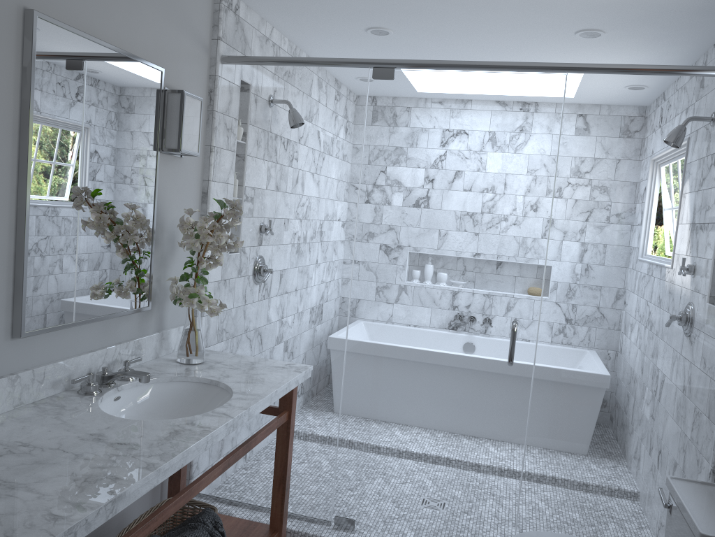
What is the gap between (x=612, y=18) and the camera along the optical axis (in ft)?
9.27

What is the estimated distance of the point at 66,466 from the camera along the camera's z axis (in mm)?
1543

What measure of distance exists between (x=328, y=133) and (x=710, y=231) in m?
4.10

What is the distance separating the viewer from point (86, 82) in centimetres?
206

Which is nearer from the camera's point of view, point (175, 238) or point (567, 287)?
point (175, 238)

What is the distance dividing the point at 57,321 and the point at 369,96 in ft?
21.2

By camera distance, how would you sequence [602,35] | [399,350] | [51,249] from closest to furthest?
[51,249] < [602,35] < [399,350]

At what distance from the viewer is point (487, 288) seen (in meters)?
6.71

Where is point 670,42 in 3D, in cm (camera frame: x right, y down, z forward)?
(156, -113, 309)

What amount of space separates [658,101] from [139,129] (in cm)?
647

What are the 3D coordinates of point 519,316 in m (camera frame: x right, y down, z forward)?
(1.70, 0.50, 6.47)

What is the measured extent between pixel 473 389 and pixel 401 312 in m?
1.39

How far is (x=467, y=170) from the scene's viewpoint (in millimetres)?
7210

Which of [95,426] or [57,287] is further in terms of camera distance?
[57,287]

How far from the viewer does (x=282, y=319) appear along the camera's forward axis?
597 centimetres

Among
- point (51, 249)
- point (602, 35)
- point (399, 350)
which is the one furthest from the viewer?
point (399, 350)

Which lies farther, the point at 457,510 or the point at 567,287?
the point at 567,287

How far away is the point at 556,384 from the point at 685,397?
1.08 meters

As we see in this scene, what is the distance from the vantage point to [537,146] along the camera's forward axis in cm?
722

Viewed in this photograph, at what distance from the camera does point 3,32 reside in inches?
68.9

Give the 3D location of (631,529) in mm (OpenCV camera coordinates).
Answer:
(2129, 2026, 4810)

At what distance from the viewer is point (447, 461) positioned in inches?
202

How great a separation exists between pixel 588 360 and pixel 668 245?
1.49 meters
